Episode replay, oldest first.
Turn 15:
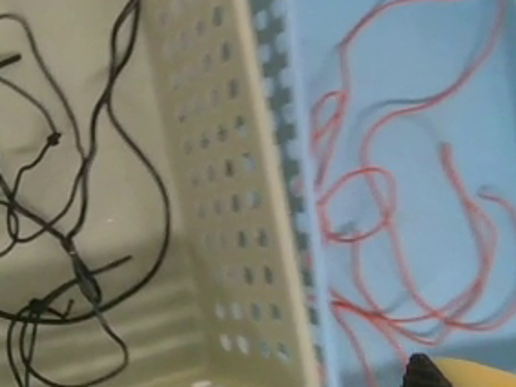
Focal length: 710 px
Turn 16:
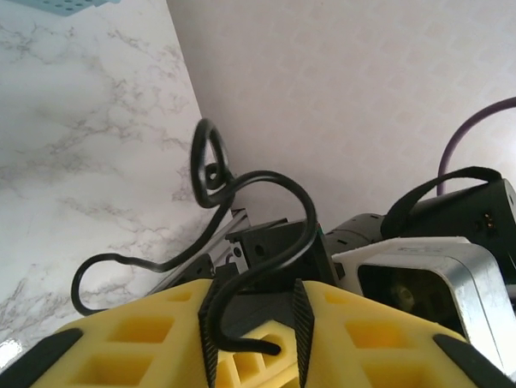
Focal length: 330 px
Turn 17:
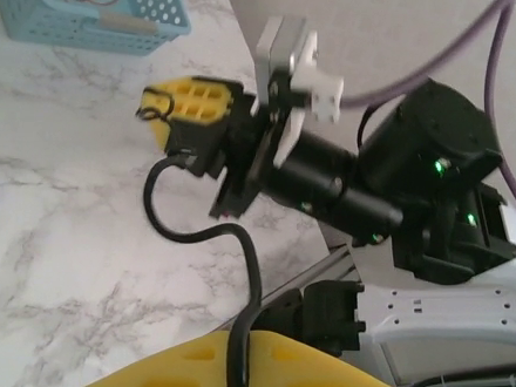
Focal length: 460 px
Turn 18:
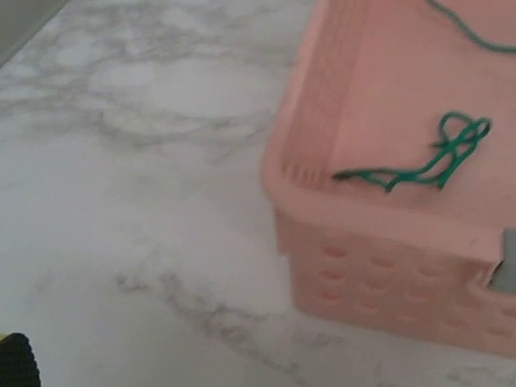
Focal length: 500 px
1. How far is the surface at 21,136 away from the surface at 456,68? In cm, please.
25 centimeters.
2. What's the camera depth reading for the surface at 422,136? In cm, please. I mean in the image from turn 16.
63 centimeters.
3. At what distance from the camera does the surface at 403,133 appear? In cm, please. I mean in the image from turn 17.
28 centimeters.
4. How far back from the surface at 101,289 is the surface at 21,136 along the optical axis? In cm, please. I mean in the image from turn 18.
6 centimeters.
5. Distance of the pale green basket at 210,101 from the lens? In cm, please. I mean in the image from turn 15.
30 centimeters.
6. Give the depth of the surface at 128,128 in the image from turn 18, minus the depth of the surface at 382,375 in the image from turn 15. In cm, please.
-10 centimeters.
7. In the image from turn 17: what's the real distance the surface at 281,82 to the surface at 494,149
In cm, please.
14 centimeters.
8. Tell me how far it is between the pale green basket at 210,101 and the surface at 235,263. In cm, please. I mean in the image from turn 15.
7 centimeters.
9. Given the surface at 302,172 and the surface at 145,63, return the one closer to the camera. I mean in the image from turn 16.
The surface at 145,63.
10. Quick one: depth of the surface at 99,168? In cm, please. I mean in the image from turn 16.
42 centimeters.
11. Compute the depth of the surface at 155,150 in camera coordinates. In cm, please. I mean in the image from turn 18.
27 centimeters.
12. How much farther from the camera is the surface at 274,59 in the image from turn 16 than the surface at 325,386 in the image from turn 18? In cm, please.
50 centimeters.
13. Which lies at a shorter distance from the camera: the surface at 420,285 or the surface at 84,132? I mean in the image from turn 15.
The surface at 84,132.
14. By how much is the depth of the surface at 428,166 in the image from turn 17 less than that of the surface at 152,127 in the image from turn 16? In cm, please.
25 centimeters.
